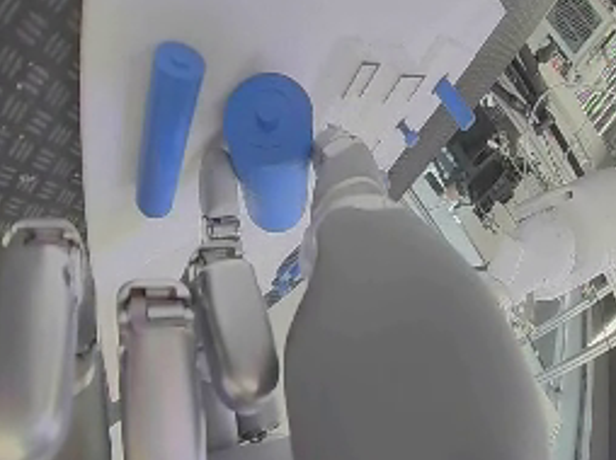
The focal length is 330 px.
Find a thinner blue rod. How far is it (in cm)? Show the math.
Pixel: (166, 129)
Edges: (153, 217), (181, 45)
Size in pixels = sqrt((181 - 153)^2 + (217 - 45)^2) = 174 px
True size ≈ 4.9 cm
Distance = focal length * true size / size in pixels = 330 * 4.9 / 174 = 9.3 cm
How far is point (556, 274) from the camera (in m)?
0.305
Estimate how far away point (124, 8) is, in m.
0.068
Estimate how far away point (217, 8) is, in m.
0.086
